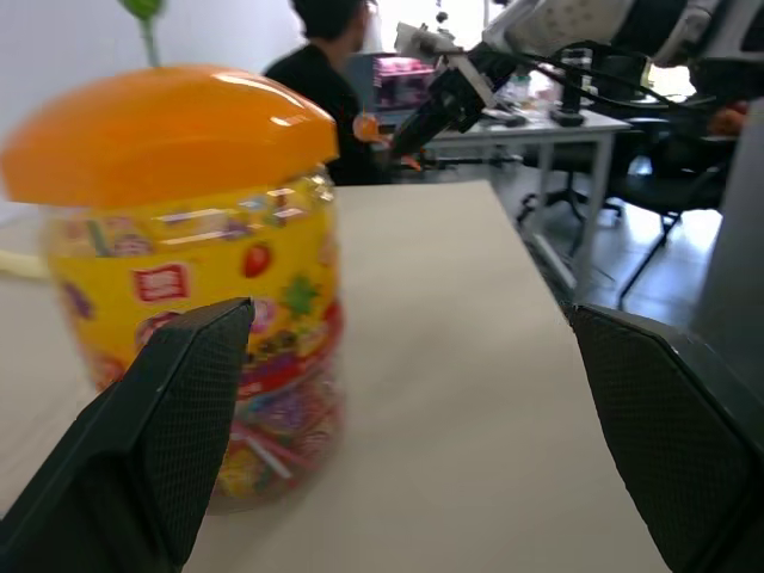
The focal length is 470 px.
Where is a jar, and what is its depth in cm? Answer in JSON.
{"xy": [179, 299], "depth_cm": 15.8}
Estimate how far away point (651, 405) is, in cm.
7.2
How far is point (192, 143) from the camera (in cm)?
14.5
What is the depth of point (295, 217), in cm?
17.3
